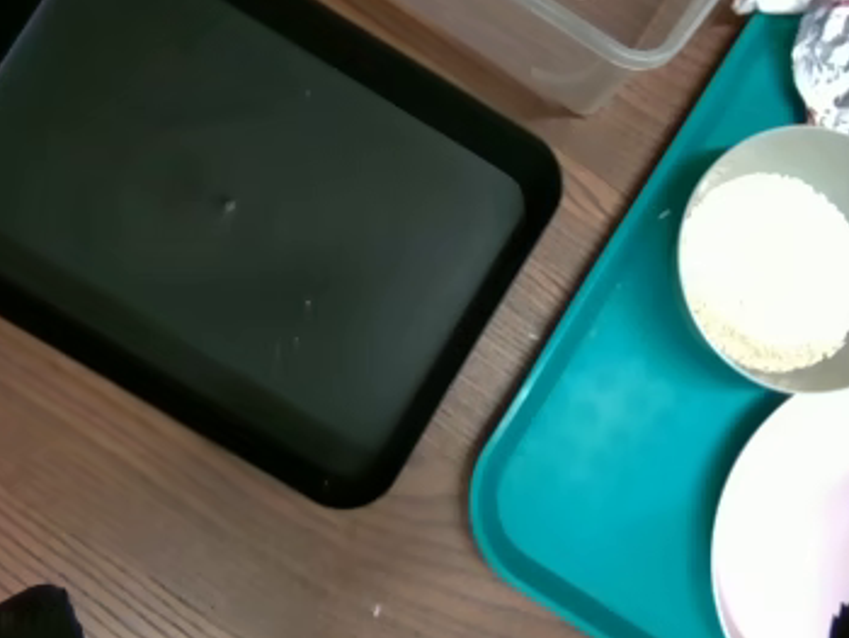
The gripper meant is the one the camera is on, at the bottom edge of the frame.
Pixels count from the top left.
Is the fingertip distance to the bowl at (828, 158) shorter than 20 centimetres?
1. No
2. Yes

1. No

